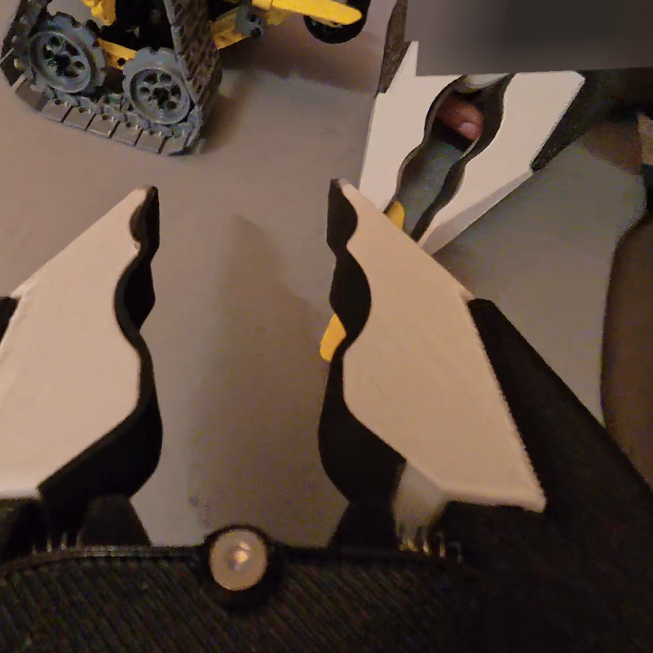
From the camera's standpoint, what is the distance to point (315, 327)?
21.8 cm

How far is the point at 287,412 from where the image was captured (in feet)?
0.65

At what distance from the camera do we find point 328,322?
22.1 cm

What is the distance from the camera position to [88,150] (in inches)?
8.35

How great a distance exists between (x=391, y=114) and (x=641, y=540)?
0.17 metres

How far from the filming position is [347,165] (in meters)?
0.27

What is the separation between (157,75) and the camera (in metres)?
0.20

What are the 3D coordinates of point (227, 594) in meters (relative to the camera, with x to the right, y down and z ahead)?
(-0.011, 0.027, 0.055)

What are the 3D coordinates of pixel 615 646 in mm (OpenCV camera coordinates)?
(27, 30, 60)

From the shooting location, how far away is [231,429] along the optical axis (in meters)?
0.19

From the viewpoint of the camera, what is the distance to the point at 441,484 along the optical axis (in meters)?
0.07

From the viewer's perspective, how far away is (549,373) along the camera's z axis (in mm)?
88

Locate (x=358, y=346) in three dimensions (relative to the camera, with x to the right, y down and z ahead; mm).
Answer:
(5, 3, 87)
